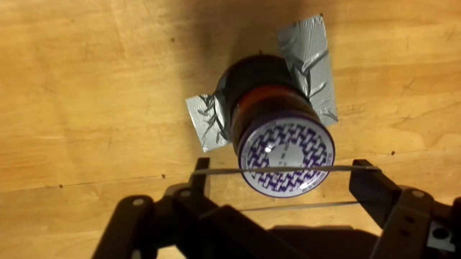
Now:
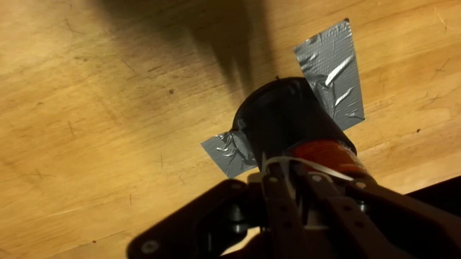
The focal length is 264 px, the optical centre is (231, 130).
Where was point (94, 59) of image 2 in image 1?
out of view
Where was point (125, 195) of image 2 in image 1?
[107, 137]
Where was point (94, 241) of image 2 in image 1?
[61, 186]
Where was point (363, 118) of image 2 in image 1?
[336, 120]
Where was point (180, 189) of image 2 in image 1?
[157, 148]
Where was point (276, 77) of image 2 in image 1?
[260, 52]
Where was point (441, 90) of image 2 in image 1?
[411, 111]
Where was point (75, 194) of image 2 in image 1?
[65, 120]
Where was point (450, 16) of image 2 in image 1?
[410, 35]
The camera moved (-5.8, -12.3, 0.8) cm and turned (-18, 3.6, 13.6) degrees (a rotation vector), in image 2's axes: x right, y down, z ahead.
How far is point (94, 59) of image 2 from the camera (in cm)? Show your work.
Match in image 1: out of view, so can't triangulate
Depth by eye ≈ 19.4 cm
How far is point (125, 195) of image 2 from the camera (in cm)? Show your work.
Match in image 1: (107, 137)
Lens distortion: small
Without the rotation = (107, 137) rotated by (18, -3.6, -13.6) degrees = (78, 85)
Disparity in y = 85 − 195 = -110 px
Pixels from centre = 85 − 130 = -45 px
Depth = (focal length × move down − pixels from centre × move ahead) / disparity = (264 × (-12.3) − (-45) × 0.8) / (-110) = (-3247.2 − (-36)) / (-110) = -3211.2 / (-110) = 29.2 cm
